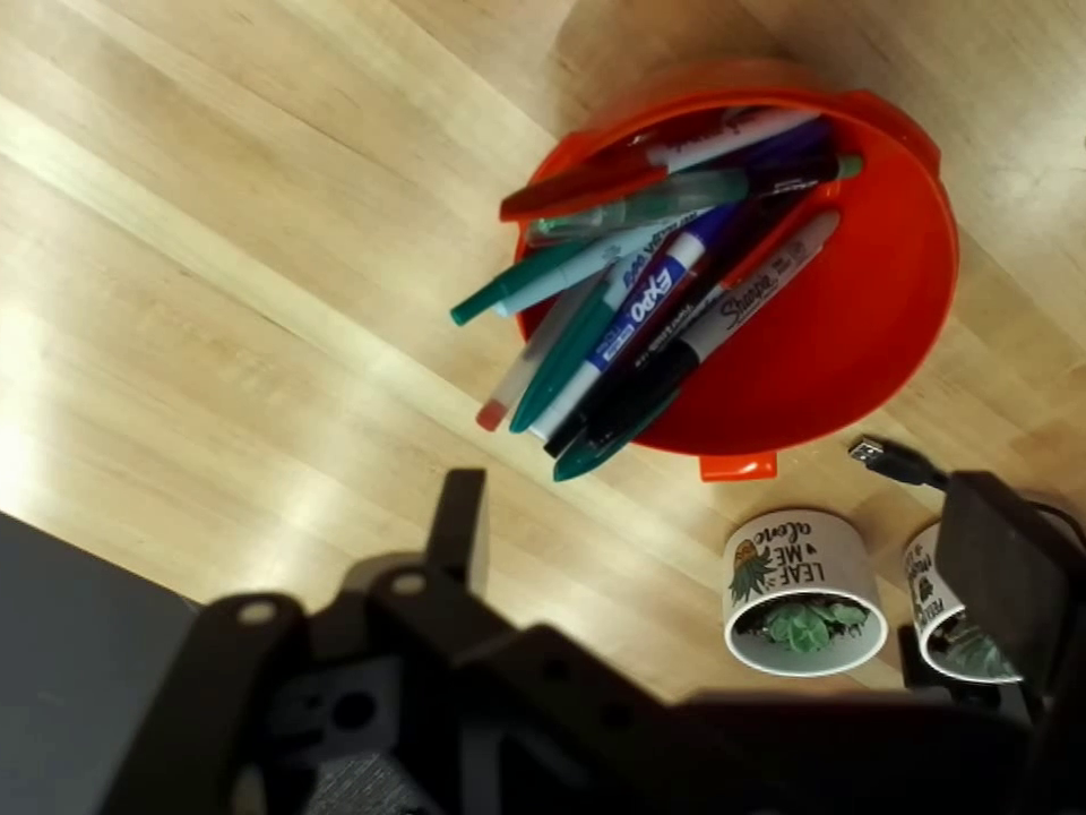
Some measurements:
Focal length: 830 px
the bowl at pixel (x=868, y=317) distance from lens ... 0.310 m
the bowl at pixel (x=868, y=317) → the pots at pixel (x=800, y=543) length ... 0.152 m
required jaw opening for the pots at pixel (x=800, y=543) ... 0.075 m
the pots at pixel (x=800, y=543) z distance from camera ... 0.422 m
